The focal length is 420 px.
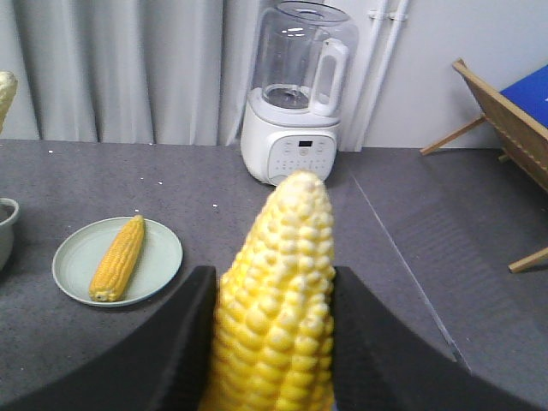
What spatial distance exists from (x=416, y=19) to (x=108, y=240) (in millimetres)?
804

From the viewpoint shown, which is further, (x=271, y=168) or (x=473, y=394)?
(x=271, y=168)

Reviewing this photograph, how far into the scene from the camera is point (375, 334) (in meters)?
0.08

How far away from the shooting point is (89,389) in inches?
2.73

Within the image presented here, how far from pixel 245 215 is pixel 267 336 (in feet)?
2.41

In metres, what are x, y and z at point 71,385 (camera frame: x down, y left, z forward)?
(0.031, 0.033, 0.070)

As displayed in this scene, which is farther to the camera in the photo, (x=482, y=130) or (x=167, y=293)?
(x=482, y=130)

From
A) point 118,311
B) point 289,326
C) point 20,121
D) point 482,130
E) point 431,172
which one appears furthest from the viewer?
point 482,130

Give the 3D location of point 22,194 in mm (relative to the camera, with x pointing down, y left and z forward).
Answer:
(1, 479, 823)

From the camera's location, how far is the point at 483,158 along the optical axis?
1.14 m

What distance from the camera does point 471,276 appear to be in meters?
0.78

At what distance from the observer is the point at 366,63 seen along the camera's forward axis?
0.99 meters

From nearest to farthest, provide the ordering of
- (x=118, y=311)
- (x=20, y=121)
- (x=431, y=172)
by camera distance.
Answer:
(x=118, y=311) → (x=20, y=121) → (x=431, y=172)

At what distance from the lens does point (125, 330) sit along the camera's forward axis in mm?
614

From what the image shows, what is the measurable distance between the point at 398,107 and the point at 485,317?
572 mm

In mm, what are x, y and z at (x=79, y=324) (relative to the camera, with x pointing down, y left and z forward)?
(187, 277, 616)

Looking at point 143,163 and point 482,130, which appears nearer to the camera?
point 143,163

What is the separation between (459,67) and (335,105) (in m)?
0.35

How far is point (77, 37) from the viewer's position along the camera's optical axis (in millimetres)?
863

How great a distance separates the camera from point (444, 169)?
3.519 feet

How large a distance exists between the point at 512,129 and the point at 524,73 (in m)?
0.27

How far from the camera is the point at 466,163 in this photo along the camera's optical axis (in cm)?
110.8

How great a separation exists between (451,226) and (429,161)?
0.897 ft
